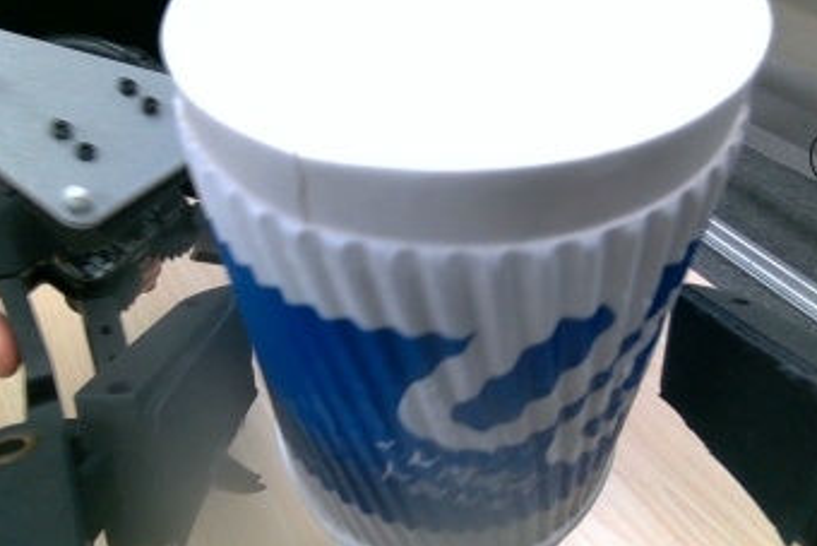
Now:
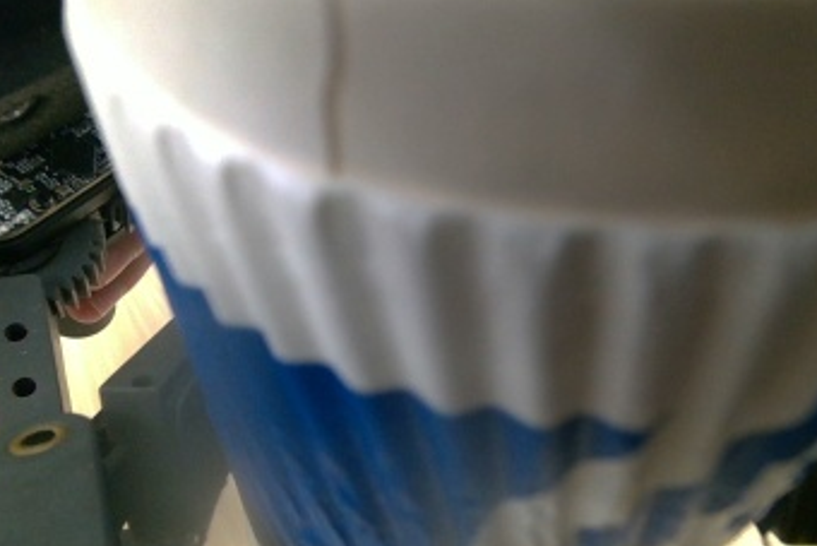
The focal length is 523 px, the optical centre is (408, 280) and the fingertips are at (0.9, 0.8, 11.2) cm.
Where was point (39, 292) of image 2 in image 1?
[116, 306]
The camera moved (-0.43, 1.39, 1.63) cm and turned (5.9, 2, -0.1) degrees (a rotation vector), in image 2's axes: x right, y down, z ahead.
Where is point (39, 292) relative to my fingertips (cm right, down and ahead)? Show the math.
Same point in image 1: (116, 306)
Lens distortion: small
Without the rotation = (116, 306) rotated by (-5.9, -2, 0.1) degrees = (88, 361)
Disparity in y = 361 - 292 = 69 px
Pixels from centre = 361 - 280 = 81 px
Depth = (focal length * move down - pixels from centre * move ahead) / disparity = (523 * 1.39 - 81 * 1.63) / 69 = (726.97 - 132.03) / 69 = 594.94 / 69 = 8.6 cm
Right of the camera = (x - centre x) * depth / focal length = (39 - 408) * 8.6 / 523 = -6.1 cm
Down from the camera = (y - centre y) * depth / focal length = (292 - 280) * 8.6 / 523 = 0.2 cm
Offset = (right, down, depth) - fingertips = (-6.1, 0.2, 8.6) - (0.9, 0.8, 11.2) = (-7.0, -0.6, -2.6) cm
Would the fingertips close on that exact spot? no
